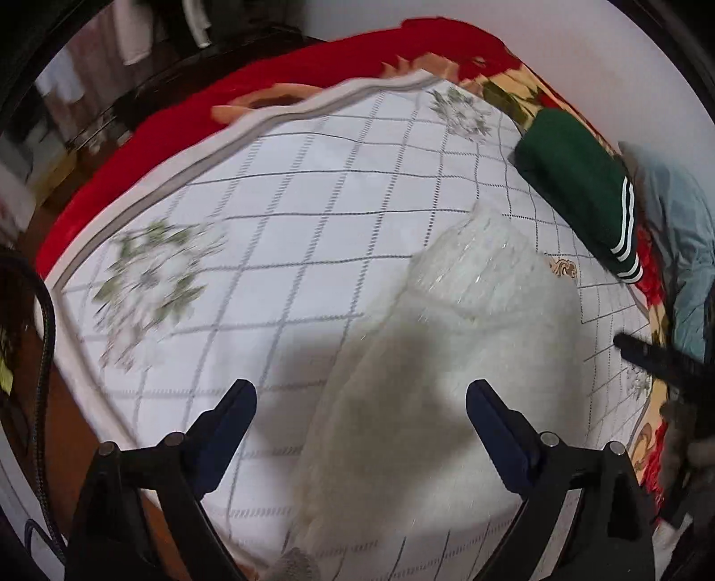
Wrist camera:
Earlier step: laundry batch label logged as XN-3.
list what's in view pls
A fluffy white garment, a folded green striped item, a checked white sheet, a red floral blanket, blue-grey fabric, hanging clothes, a black cable and dark gripper fingers.
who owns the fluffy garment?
Can't tell from the photo.
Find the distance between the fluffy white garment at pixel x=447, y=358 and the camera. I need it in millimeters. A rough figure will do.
232
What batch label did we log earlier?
XN-3
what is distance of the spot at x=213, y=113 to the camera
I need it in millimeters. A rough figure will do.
261
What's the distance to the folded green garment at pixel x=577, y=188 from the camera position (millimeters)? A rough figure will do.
317
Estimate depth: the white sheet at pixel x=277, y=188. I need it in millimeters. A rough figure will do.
259
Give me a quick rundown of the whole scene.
A wide-angle wrist view looks down at a bed with a white checked sheet over a red floral blanket. A fluffy white garment lies in front of the gripper, with a folded dark green item with white stripes beyond it. Some clothes hang in the dim area at the upper left.
